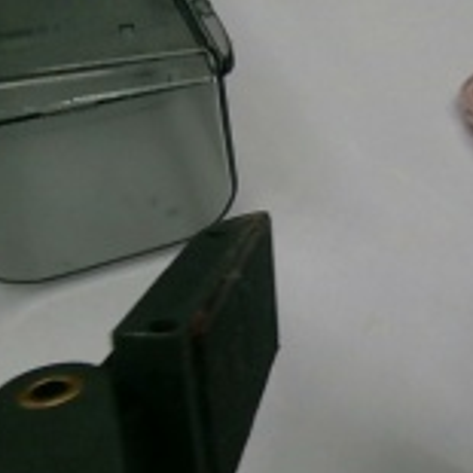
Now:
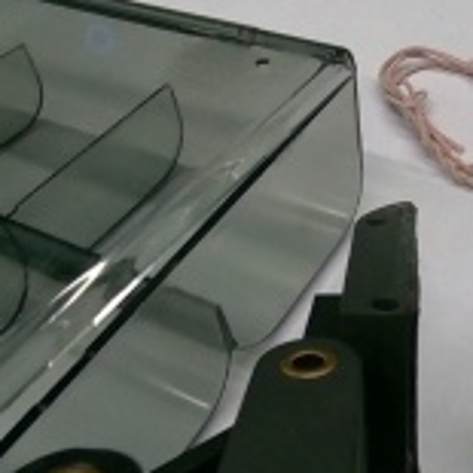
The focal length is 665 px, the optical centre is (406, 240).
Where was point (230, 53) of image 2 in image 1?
moved
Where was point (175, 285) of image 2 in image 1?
moved
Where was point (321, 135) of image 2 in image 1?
moved
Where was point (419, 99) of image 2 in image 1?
out of view
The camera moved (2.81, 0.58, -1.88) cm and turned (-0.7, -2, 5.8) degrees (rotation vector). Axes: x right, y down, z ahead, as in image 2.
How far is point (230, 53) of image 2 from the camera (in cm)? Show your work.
Match in image 1: it moved, so can't triangulate
Depth ≈ 17.5 cm
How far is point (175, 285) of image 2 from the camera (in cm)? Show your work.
Match in image 1: it moved, so can't triangulate
Depth ≈ 12.0 cm
